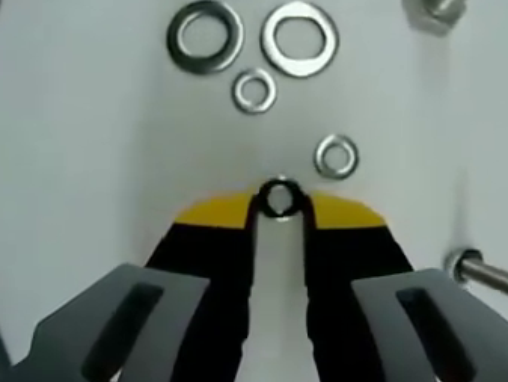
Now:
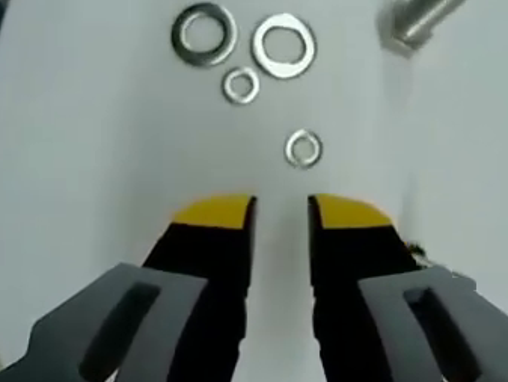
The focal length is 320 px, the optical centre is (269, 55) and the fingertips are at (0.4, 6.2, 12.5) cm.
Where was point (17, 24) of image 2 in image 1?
[4, 42]
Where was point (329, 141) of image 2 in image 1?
[364, 144]
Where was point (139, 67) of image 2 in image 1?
[138, 78]
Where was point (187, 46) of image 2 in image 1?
[186, 51]
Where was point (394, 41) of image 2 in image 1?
[424, 19]
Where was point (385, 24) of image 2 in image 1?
[412, 2]
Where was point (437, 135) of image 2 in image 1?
[485, 119]
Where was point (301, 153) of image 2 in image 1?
[333, 163]
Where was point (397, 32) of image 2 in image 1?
[427, 7]
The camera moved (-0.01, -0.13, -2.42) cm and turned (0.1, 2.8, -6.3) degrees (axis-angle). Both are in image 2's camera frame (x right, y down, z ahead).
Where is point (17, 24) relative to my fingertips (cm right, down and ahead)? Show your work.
Same point in image 1: (4, 42)
Lens distortion: too large to triangulate
Depth ≈ 15.9 cm
Right of the camera ≈ -16.4 cm
Down from the camera ≈ -1.9 cm
Offset = (right, down, depth) - fingertips = (-16.4, -1.9, 15.9) - (0.4, 6.2, 12.5) = (-16.8, -8.1, 3.4) cm
Between the fingers? no
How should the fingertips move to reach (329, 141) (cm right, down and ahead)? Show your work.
Same point in image 1: (364, 144)
Lens distortion: too large to triangulate
Depth ≈ 15.5 cm
Right of the camera ≈ 3.0 cm
Down from the camera ≈ 4.3 cm
Offset = (right, down, depth) - fingertips = (3.0, 4.3, 15.5) - (0.4, 6.2, 12.5) = (2.6, -1.9, 3.0) cm
Between the fingers? no
